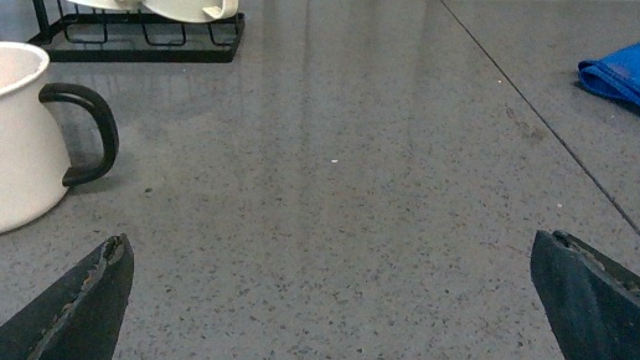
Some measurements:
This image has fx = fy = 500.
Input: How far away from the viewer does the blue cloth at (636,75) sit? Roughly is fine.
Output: 0.41 meters
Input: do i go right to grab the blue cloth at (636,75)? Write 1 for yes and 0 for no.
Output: 1
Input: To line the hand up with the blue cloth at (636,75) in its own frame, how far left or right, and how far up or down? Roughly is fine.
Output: right: 0.29 meters, then down: 0.09 meters
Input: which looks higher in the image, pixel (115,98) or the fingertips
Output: pixel (115,98)
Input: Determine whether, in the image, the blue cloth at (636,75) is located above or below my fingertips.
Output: above
